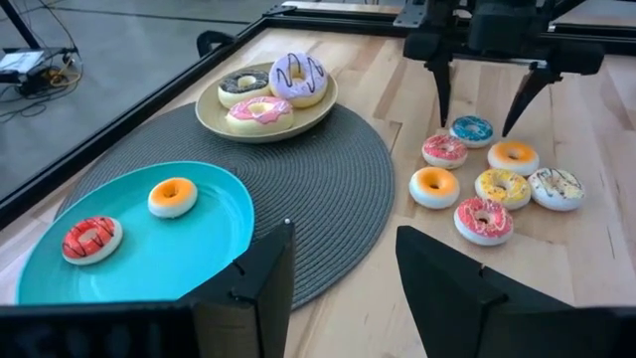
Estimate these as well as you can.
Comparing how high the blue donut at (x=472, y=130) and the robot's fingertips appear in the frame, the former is higher.
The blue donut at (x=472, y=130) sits 37.6 cm from the camera.
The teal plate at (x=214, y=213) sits 32.8 cm from the camera.
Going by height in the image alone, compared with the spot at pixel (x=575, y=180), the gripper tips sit lower.
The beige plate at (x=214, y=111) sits 45.2 cm from the camera.
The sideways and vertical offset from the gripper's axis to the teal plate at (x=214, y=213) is 12.0 cm left and 8.7 cm down.
